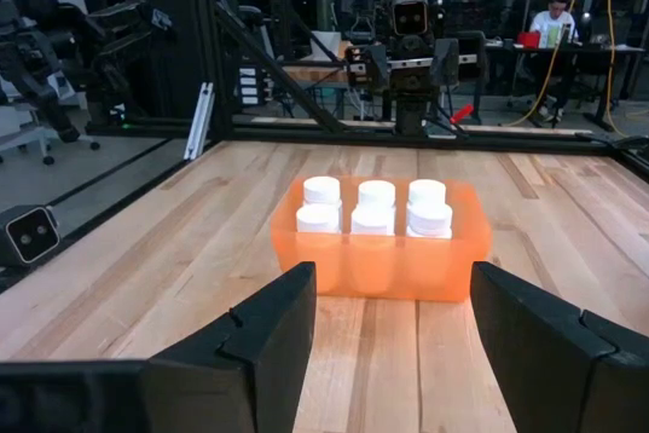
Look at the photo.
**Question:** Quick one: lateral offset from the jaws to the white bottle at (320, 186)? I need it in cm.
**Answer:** 5.0 cm to the left

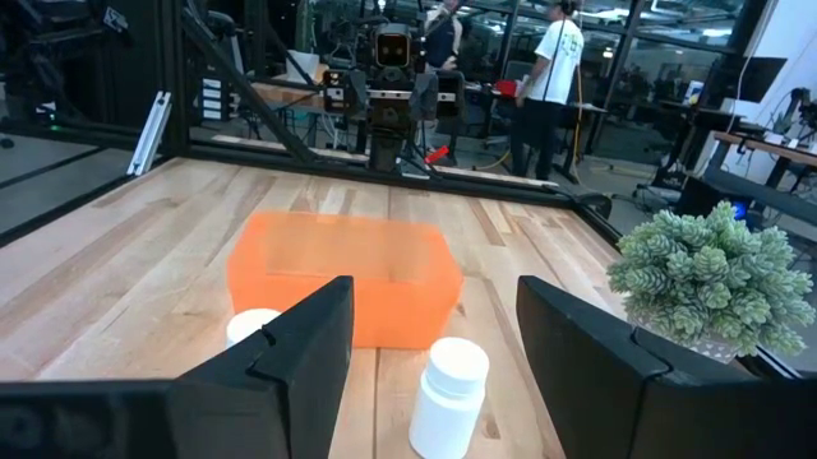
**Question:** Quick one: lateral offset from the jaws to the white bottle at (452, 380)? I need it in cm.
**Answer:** 1.5 cm to the right

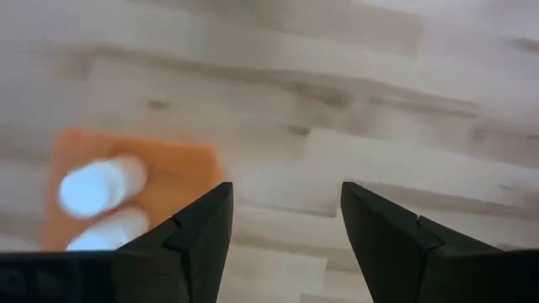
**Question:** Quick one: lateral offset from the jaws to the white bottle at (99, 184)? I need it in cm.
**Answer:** 13.5 cm to the left

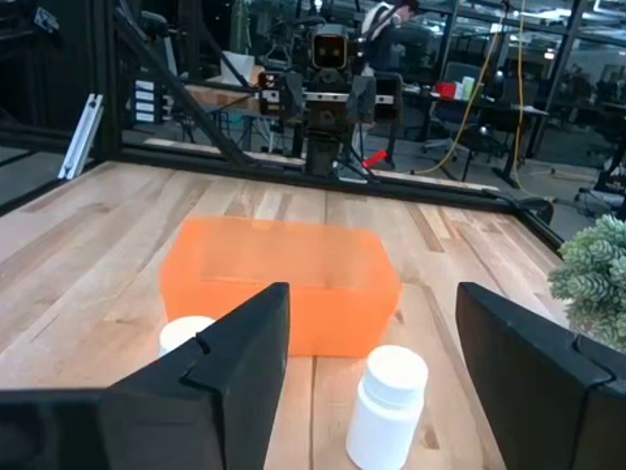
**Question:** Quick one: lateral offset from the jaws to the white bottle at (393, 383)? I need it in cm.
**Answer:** 1.7 cm to the right

